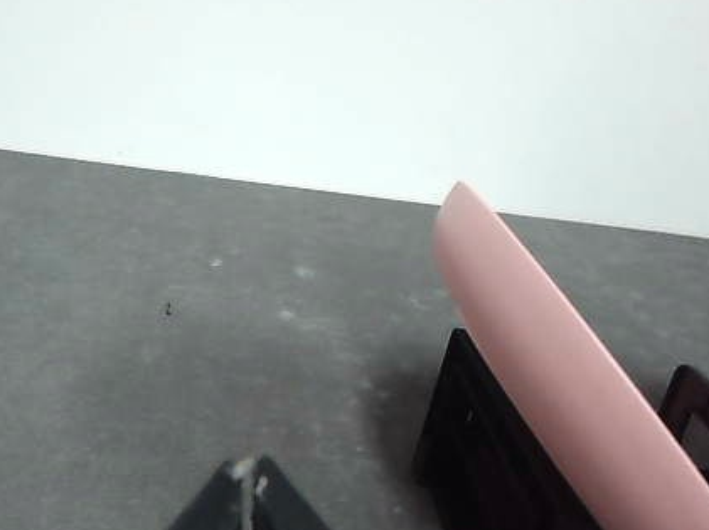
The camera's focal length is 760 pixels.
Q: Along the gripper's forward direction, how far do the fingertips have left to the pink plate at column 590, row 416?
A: 7.2 cm
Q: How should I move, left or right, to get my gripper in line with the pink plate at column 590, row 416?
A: Right
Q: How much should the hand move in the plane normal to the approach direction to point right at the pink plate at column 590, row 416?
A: Right by 8.8 cm / down by 2.8 cm
